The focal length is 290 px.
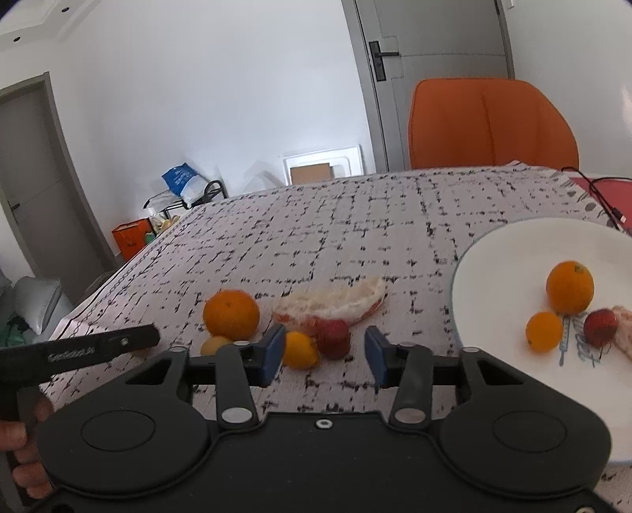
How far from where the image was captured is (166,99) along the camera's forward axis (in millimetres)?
1552

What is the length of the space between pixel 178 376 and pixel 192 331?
182 millimetres

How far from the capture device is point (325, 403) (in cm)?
15.6

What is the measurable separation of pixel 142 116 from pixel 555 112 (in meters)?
2.31

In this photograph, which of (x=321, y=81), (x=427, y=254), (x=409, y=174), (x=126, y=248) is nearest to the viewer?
(x=427, y=254)

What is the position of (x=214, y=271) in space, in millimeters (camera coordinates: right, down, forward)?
(-119, 12, 303)

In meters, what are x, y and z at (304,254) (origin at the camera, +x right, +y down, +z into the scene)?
(-0.020, -0.006, 0.291)

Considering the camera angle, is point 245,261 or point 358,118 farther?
point 358,118

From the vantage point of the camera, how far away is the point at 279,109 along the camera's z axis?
4.990 ft

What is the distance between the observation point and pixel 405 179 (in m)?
0.42

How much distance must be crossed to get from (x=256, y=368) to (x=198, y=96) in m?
1.96

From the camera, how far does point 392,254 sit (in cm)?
26.1

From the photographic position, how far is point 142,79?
1.47 meters

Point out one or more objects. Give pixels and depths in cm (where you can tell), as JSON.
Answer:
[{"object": "orange chair", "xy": [490, 122], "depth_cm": 59.5}, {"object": "red fruit", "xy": [600, 328]}, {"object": "kumquat", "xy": [300, 349], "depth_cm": 17.4}, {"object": "black cable", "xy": [597, 197]}, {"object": "white plate", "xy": [514, 253], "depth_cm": 18.6}]

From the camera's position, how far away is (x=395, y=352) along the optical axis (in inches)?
3.67

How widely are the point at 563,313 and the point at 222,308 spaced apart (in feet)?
0.78

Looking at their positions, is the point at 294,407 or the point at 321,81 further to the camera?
the point at 321,81

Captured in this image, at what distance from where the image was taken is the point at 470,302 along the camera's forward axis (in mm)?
153
